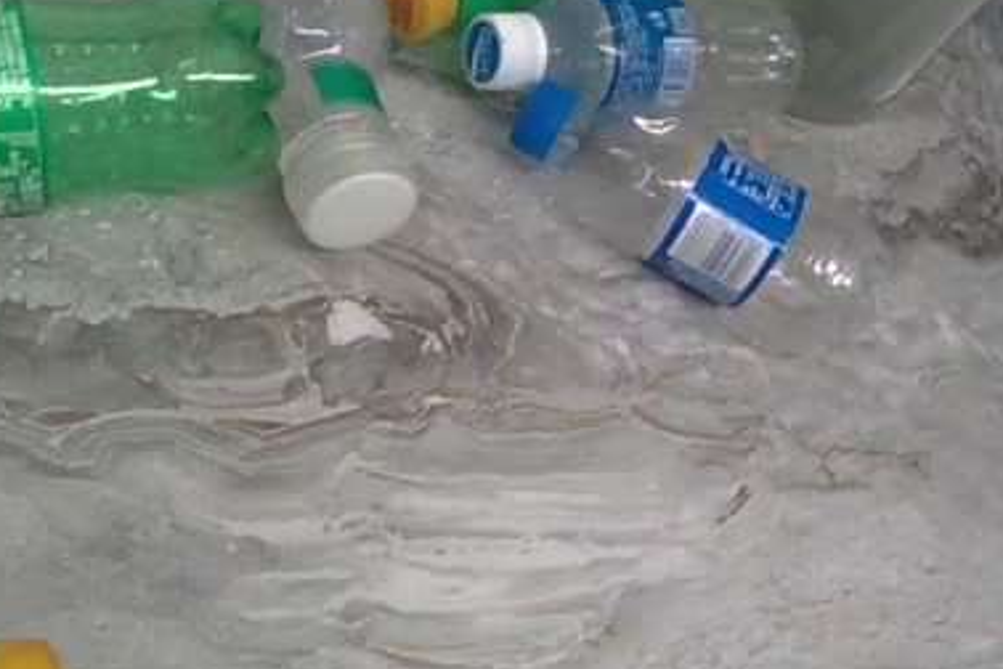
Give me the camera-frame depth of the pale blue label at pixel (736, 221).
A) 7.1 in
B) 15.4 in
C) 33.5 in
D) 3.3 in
B) 15.4 in
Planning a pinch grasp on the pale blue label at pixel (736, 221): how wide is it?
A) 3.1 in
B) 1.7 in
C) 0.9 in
B) 1.7 in
